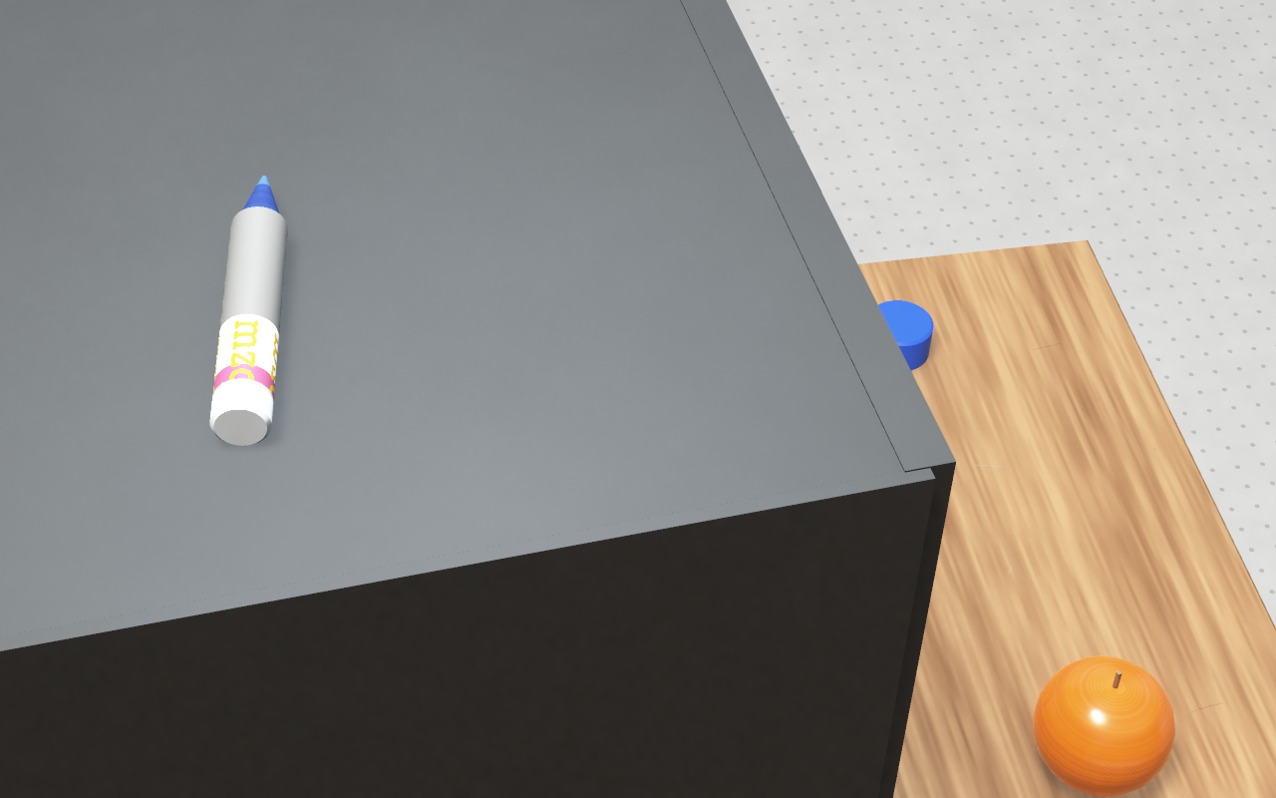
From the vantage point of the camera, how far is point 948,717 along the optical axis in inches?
41.49

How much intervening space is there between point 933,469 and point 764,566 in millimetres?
46

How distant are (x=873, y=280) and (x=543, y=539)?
0.763 meters

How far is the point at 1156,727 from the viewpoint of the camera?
99.3cm

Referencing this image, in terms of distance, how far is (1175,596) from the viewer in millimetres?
1109

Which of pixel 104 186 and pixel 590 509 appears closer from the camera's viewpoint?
pixel 590 509

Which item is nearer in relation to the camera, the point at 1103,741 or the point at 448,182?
the point at 448,182

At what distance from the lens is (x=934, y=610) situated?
1.098 metres

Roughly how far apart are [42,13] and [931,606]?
58.3 cm

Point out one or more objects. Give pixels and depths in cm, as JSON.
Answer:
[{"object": "marker", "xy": [250, 322], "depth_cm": 54.6}]

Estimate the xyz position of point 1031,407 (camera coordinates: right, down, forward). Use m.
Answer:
(0.205, 0.004, 1.196)

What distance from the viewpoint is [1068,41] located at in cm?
300.3

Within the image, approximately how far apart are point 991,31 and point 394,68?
96.96 inches

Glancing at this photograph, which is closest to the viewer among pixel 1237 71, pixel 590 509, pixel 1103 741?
pixel 590 509

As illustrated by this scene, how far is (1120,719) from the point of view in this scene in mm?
989

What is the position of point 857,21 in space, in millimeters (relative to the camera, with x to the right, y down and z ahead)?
(289, -497, 3020)

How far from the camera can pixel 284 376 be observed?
554 mm

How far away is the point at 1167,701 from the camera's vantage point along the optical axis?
1.006m
